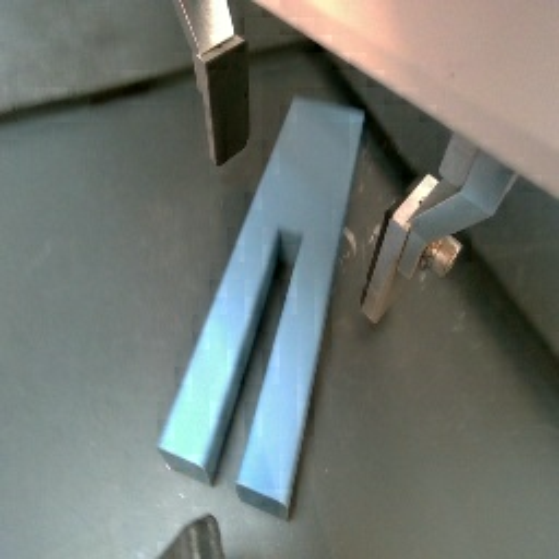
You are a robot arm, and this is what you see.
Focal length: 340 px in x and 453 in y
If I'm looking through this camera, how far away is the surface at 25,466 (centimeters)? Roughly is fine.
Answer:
Depth: 11 centimeters.
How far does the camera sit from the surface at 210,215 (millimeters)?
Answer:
Approximately 167 millimeters.
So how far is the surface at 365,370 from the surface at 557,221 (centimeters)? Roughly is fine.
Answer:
Best guess: 8 centimeters.
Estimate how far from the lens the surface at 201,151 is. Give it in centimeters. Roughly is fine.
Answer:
About 19 centimeters.
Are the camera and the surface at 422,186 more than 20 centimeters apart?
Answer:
nope
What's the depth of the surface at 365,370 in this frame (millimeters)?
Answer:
Estimated at 127 millimeters.
